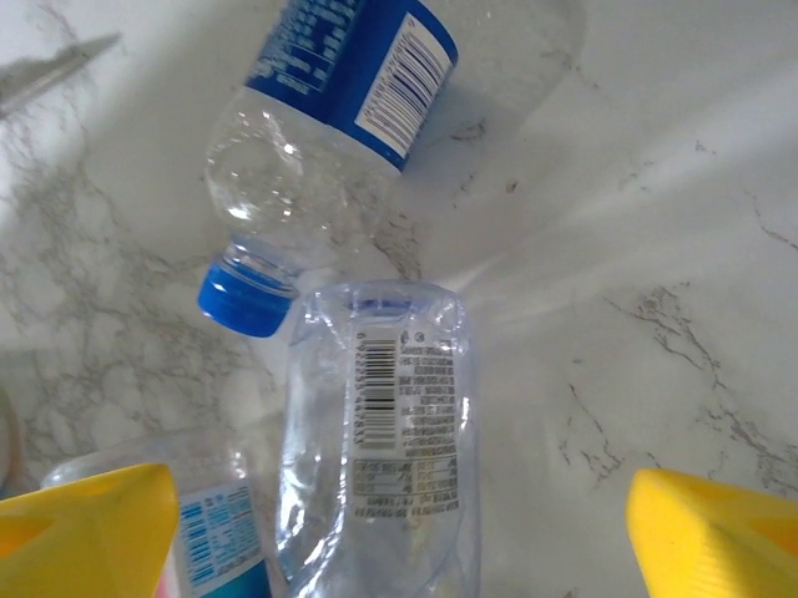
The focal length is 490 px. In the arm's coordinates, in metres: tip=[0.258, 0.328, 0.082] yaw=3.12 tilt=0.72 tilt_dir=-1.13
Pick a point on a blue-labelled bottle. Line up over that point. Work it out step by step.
Blue-labelled bottle: at (337, 100)
Going straight down, the gripper lands at: (436, 476)
Offset right in the image ≈ -0.025 m
Offset up in the image ≈ 0.097 m
Image right, in the arm's axes = (cos(yaw), sin(yaw)) = (cos(3.12), sin(3.12)) = (-1.000, 0.022)
Image up, in the arm's axes = (-sin(yaw), cos(yaw)) = (-0.022, -1.000)
Move = offset right * image right + offset up * image up = -0.025 * (-1.000, 0.022) + 0.097 * (-0.022, -1.000) = (0.023, -0.098) m
Goal = tip + move = (0.258, 0.328) + (0.023, -0.098) = (0.281, 0.230) m
Distance to move = sqrt(0.023^2 + (-0.098)^2) = 0.101 m
Lined up before moving (within 0.02 m)? 0.101 >= 0.02, so no
